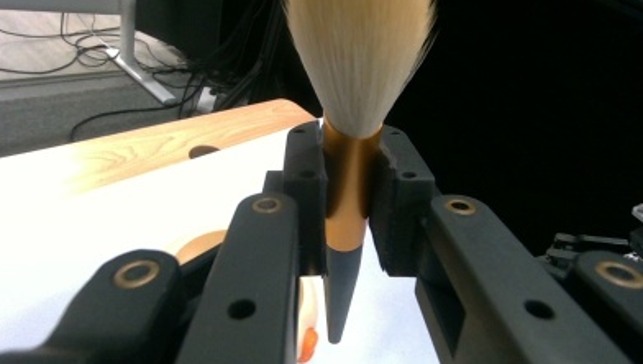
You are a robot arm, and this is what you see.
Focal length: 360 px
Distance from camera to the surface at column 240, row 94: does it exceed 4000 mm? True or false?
False
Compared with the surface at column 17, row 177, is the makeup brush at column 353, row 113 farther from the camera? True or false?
False
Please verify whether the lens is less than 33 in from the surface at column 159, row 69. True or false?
False
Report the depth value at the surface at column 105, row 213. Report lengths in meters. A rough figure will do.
0.33 m
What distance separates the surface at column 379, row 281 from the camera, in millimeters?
374 mm
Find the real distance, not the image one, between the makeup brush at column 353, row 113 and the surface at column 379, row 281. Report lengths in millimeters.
313 mm
